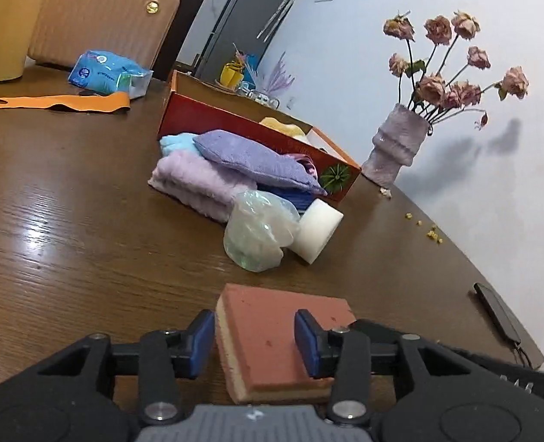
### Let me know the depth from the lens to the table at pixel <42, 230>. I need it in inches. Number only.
7.3

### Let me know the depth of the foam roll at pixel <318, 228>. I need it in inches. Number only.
11.5

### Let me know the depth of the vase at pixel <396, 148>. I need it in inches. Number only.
32.6

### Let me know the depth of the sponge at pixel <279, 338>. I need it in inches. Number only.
6.4

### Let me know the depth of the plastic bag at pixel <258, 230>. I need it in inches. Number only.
9.9

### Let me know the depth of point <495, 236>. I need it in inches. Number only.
28.3

